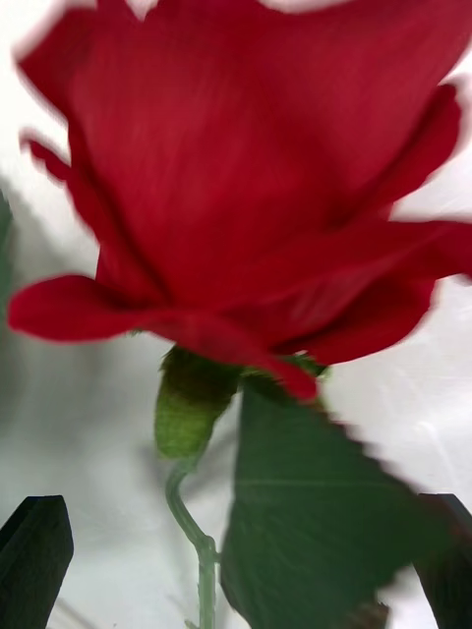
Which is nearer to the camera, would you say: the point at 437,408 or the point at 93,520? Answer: the point at 437,408
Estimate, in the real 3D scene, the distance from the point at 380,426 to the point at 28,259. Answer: approx. 12.0 centimeters
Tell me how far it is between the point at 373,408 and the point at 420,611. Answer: approx. 9.6 centimeters
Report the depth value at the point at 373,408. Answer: approx. 12.2 centimeters
